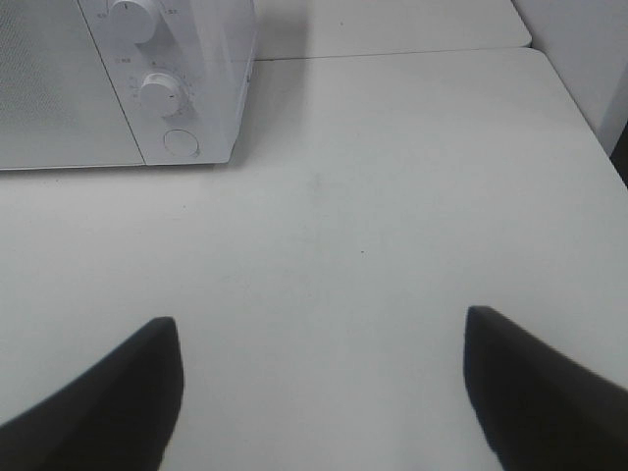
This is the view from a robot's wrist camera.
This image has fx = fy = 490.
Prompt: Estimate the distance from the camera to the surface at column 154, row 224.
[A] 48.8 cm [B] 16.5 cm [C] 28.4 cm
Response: A

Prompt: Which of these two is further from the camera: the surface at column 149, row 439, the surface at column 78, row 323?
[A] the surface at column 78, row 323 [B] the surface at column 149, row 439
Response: A

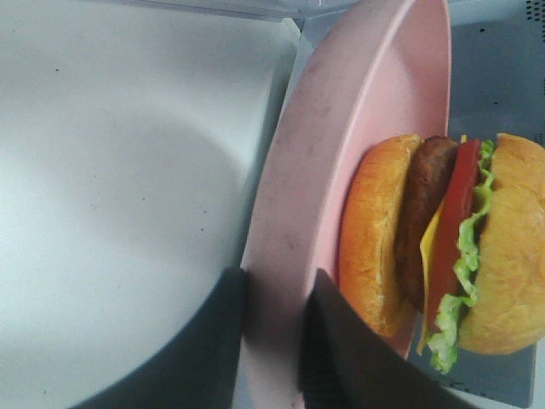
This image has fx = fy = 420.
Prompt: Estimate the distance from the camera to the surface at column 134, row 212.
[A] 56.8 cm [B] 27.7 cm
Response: B

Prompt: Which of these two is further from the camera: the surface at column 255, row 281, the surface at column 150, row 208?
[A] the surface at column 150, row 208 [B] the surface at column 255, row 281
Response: A

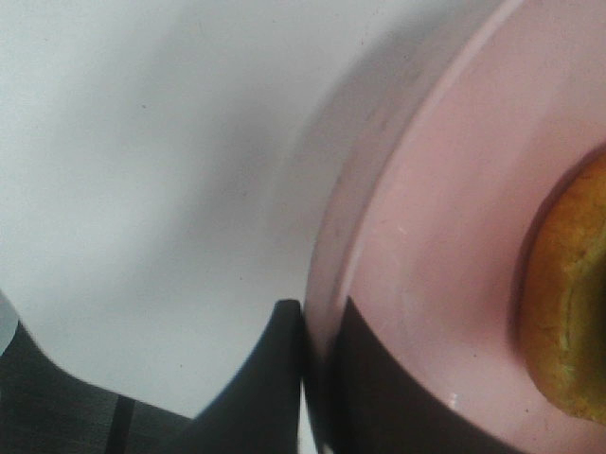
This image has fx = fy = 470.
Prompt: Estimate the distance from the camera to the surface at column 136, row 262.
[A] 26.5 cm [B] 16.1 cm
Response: B

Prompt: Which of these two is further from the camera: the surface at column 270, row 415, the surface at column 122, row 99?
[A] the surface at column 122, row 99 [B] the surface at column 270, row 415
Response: A

